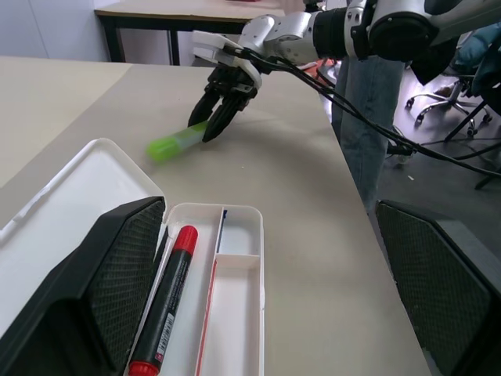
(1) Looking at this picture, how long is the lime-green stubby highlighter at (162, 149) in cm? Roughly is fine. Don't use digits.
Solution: Eight centimetres.
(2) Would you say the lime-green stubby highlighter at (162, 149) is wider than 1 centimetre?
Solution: Yes.
